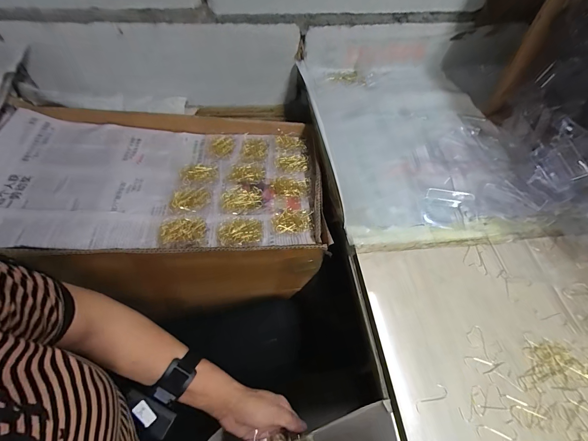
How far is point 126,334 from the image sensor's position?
1.167ft

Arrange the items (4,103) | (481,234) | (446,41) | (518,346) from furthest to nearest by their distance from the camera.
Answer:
1. (446,41)
2. (4,103)
3. (481,234)
4. (518,346)

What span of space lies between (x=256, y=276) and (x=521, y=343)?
37.8cm

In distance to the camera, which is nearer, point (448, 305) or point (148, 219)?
point (448, 305)

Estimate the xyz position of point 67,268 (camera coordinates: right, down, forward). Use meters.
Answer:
(-0.326, 0.069, 0.420)

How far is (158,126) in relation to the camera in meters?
0.609

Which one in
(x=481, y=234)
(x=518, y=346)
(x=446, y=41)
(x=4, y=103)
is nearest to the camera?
(x=518, y=346)

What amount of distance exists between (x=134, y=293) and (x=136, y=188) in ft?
0.595

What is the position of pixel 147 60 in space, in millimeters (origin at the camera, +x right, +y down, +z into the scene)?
(-301, -329, 600)

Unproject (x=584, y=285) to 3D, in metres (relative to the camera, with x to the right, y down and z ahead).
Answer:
(0.412, 0.092, 0.415)

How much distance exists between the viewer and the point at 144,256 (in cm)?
42.0

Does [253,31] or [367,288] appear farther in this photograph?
[253,31]

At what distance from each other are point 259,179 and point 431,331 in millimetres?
361

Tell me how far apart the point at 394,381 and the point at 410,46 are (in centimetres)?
70.6

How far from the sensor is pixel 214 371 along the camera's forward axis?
0.402 meters

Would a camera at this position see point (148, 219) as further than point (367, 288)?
Yes

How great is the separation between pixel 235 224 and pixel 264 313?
24.9 centimetres

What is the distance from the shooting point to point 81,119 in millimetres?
588

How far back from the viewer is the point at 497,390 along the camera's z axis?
0.331 m

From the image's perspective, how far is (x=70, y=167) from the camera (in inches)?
20.27

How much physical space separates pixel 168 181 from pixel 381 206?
374mm

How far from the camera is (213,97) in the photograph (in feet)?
2.335

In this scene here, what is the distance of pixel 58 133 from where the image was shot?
1.830ft
